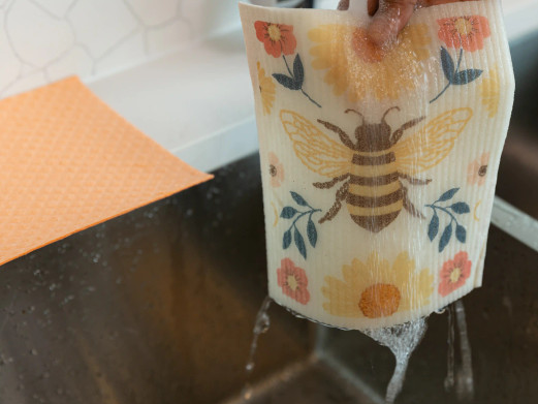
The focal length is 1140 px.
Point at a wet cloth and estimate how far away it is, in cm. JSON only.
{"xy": [377, 156], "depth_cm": 68.2}
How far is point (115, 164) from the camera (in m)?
0.835
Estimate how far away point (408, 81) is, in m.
0.676
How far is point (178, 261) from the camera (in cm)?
88.9
